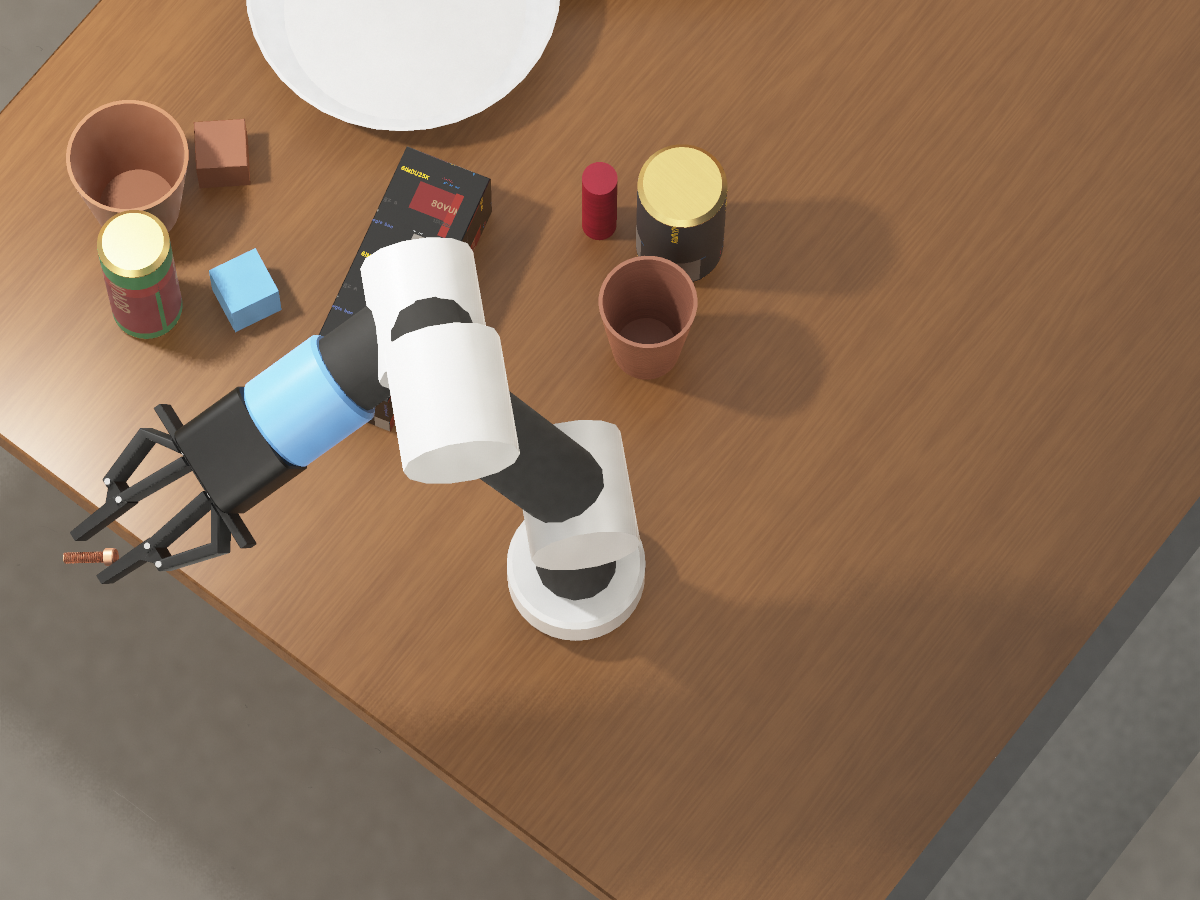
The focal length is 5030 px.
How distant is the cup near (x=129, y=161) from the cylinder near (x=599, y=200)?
Measured in 3D, the distance from the cylinder near (x=599, y=200) to the cup near (x=129, y=161) is 36 centimetres.
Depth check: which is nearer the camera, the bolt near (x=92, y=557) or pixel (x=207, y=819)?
In the comparison between the bolt near (x=92, y=557) and pixel (x=207, y=819), the closer to the camera is the bolt near (x=92, y=557).
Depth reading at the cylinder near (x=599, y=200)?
Along the camera's viewing axis, the cylinder near (x=599, y=200) is 373 centimetres out.
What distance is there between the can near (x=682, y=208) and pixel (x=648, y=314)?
The direct distance between the can near (x=682, y=208) and pixel (x=648, y=314) works out to 12 centimetres.
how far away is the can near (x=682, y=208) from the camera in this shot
Relative to the camera, the can near (x=682, y=208) sits at a depth of 368 centimetres.
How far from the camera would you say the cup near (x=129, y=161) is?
The cup near (x=129, y=161) has a depth from the camera of 380 centimetres.
